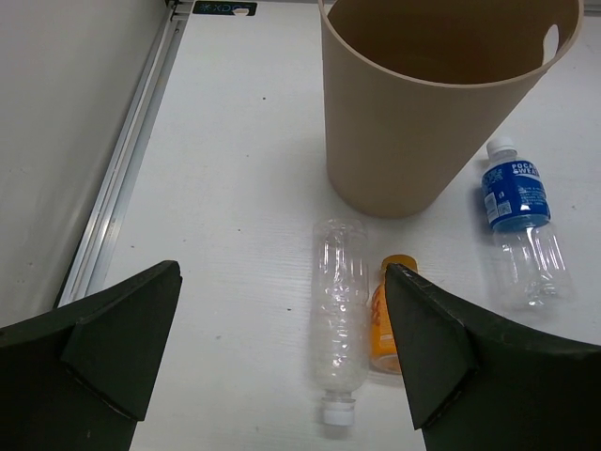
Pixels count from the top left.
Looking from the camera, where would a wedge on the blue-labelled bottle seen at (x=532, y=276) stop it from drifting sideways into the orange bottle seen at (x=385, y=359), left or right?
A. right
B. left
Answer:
B. left
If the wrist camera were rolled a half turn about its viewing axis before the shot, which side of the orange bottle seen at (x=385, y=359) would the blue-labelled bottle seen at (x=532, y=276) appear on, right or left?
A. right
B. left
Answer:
B. left
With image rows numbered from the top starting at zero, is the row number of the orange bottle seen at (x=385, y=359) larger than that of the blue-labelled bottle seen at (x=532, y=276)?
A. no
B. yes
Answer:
B. yes
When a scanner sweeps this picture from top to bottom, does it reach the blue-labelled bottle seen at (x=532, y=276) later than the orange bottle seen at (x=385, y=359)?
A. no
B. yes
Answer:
A. no
